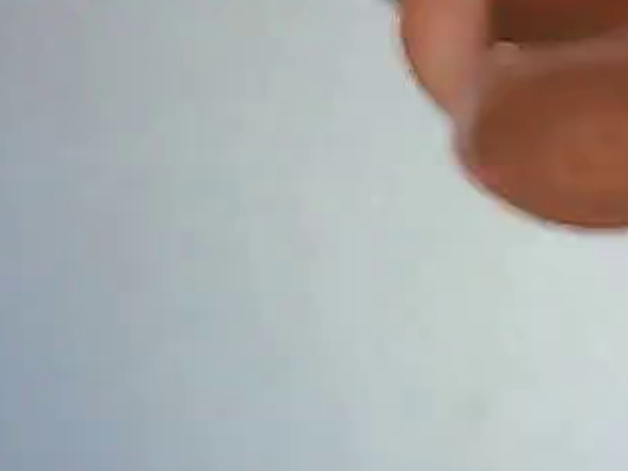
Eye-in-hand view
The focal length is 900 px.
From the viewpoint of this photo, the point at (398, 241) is 8.2 inches away.
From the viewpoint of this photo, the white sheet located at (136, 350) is 8.7 inches away.
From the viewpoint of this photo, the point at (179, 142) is 8.0 inches away.
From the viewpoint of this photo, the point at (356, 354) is 8.6 inches away.
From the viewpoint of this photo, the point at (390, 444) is 9.0 inches away.
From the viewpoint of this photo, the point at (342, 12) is 7.5 inches away.
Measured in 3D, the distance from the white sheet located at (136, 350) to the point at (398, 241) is 2.7 inches.
